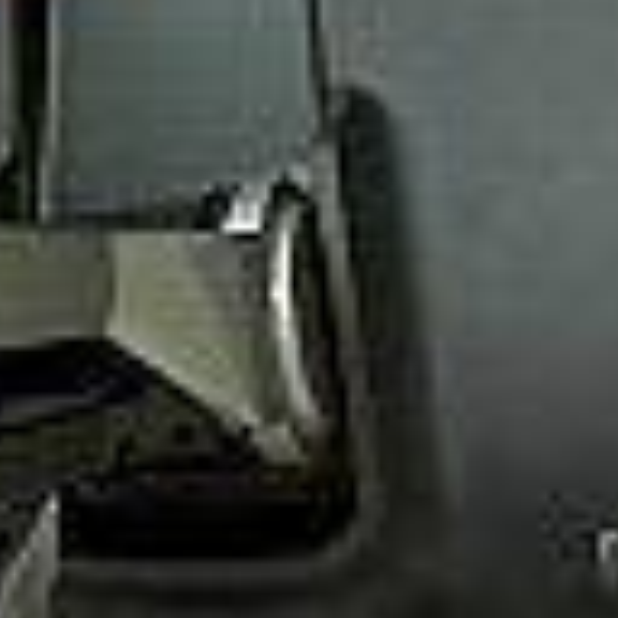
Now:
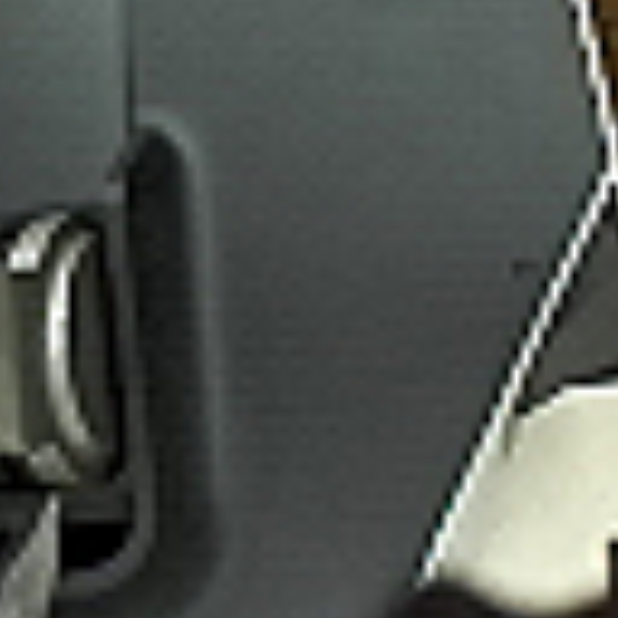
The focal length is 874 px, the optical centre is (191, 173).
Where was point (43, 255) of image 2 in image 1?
[265, 219]
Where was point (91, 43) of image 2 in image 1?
[269, 3]
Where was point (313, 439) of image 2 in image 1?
[558, 418]
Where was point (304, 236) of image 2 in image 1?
[535, 198]
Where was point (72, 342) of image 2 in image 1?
[297, 313]
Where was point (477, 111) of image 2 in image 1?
out of view
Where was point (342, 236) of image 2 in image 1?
[581, 197]
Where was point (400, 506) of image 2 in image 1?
out of view
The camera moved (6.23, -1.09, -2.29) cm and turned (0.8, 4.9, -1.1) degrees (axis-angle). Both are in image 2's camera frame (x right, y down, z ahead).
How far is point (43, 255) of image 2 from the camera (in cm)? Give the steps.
Match in image 1: (265, 219)
Lens distortion: small
With the camera's turn undone = (265, 219) rotated by (-0.8, -4.9, 1.1) degrees = (189, 232)
Shift in x = 189 - 43 = 146 px
Pixels from centre = 189 - 191 = -2 px
Depth = (focal length × move right - pixels from centre × move ahead) / shift = (874 × 6.23 - (-2) × (-2.29)) / 146 = (5445.02 - 4.58) / 146 = 5440.44 / 146 = 37.3 cm
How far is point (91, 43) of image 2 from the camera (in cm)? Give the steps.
Match in image 1: (269, 3)
Lens distortion: small
With the camera's turn undone = (269, 3) rotated by (-0.8, -4.9, 1.1) degrees = (197, 17)
Shift in x = 197 - 91 = 106 px
Pixels from centre = 197 - 191 = 6 px
Depth = (focal length × move right - pixels from centre × move ahead) / shift = (874 × 6.23 - 6 × (-2.29)) / 106 = (5445.02 - (-13.74)) / 106 = 5458.76 / 106 = 51.5 cm
